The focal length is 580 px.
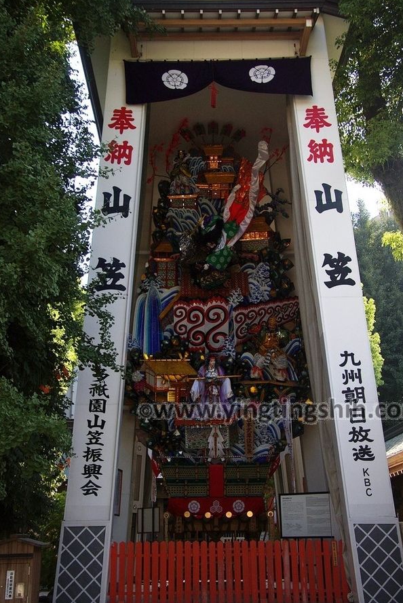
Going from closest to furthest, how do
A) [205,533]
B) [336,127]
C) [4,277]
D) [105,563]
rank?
[4,277] → [105,563] → [336,127] → [205,533]

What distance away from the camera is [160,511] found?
9.63m

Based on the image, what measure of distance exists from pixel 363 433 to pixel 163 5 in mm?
6276

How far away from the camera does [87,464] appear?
6223 millimetres

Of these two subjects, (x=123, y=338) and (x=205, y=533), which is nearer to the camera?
(x=123, y=338)

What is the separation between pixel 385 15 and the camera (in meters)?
8.60

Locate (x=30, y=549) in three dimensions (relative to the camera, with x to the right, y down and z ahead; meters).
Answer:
(-1.60, 2.31, 5.37)

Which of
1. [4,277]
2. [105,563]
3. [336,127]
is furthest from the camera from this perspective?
[336,127]

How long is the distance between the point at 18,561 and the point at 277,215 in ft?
24.2

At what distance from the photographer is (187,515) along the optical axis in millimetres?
9412

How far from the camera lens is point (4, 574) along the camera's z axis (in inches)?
206

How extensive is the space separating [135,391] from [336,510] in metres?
3.86

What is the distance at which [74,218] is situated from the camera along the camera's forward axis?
5139mm

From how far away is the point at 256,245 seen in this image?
10232 millimetres

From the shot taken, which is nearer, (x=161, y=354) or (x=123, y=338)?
(x=123, y=338)

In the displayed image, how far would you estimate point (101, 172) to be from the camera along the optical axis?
19.8ft

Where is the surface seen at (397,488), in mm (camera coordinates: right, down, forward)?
(2787, 2656, 8256)

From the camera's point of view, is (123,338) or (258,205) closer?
(123,338)

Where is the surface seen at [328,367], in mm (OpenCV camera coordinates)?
(1453, 751, 6601)

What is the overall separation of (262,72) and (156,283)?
12.8ft

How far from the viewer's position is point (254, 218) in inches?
406

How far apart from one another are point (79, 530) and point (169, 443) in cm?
353

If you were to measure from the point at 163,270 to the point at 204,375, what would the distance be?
2.05 meters
